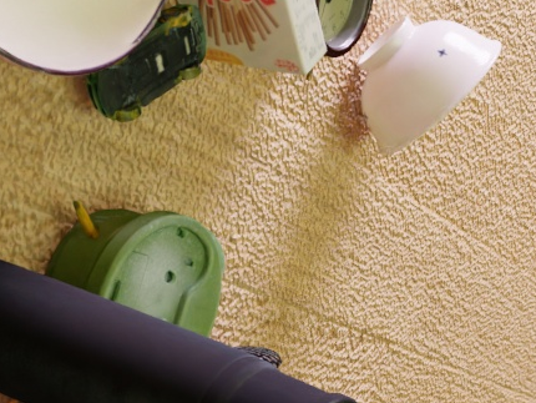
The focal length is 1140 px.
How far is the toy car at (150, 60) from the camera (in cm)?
66.5
